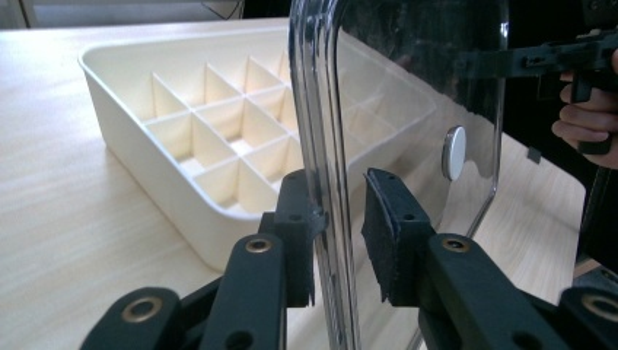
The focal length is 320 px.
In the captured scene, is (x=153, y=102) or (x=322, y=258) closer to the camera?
(x=322, y=258)

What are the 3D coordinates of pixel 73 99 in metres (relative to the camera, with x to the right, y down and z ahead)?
(-0.227, -0.073, 0.302)

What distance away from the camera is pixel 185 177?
0.580 ft

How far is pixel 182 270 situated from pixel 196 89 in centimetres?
19.3

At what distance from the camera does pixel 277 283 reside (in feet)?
0.19

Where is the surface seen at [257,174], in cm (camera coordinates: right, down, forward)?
(-3.9, -0.1, 23.5)

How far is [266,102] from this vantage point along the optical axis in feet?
1.07

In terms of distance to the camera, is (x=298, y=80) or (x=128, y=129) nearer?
(x=298, y=80)

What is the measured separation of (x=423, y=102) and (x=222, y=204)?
17.1cm

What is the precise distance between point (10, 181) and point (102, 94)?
95 millimetres

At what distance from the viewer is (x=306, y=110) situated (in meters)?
0.08

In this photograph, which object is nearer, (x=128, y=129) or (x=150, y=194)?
(x=128, y=129)

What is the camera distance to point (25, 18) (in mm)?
1152

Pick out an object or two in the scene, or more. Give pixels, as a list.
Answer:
- tray (94, 66)

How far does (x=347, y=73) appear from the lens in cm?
11.6

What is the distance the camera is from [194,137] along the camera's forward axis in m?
0.28

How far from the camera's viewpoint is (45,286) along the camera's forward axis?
7.39 inches

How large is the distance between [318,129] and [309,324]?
0.18 meters
